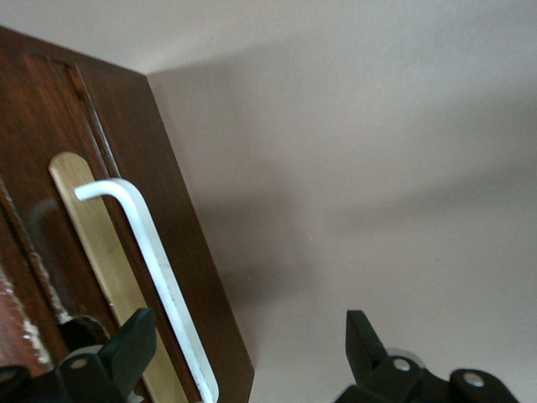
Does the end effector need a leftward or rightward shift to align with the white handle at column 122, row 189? Left.
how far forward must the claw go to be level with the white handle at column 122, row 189 ~0.020 meters.
